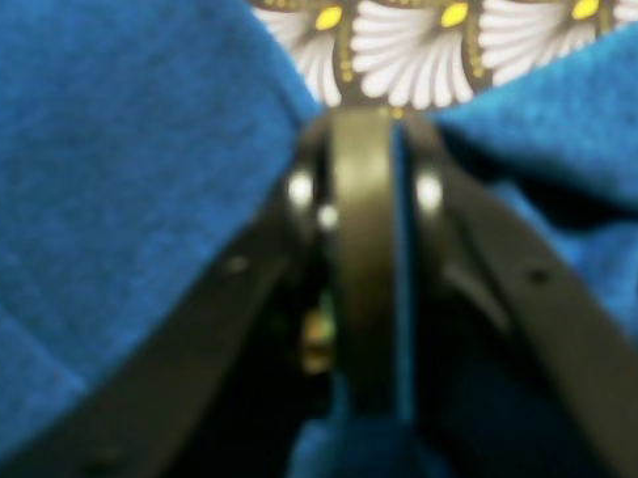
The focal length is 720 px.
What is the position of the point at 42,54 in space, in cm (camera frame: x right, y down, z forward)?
(-6.3, -4.3, 17.1)

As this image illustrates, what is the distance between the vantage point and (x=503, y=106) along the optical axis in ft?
0.414

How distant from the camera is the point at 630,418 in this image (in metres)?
0.061

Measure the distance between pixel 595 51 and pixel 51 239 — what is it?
0.383 feet

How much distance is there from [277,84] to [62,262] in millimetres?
59

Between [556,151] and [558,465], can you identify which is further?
[556,151]

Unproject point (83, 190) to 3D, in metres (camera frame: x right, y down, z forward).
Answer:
(-0.050, -0.011, 0.161)

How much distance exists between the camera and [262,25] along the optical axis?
0.162 meters

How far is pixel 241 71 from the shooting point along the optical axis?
0.161 metres

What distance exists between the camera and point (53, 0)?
0.571 feet

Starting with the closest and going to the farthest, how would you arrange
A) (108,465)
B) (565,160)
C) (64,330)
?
(108,465), (565,160), (64,330)

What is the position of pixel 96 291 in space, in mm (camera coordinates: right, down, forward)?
(-45, 11, 153)

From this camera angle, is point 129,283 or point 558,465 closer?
point 558,465

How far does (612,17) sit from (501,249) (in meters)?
0.092

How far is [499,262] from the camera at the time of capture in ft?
0.268

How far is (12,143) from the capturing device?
166 millimetres

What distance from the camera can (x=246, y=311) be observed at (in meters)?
0.079

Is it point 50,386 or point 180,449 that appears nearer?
point 180,449

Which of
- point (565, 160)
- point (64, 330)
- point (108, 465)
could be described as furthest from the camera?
point (64, 330)

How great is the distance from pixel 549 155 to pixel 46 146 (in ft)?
0.358

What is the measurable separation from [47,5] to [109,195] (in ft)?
0.167

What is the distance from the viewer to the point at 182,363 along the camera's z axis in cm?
7.2

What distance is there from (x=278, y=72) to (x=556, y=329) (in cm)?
10.3
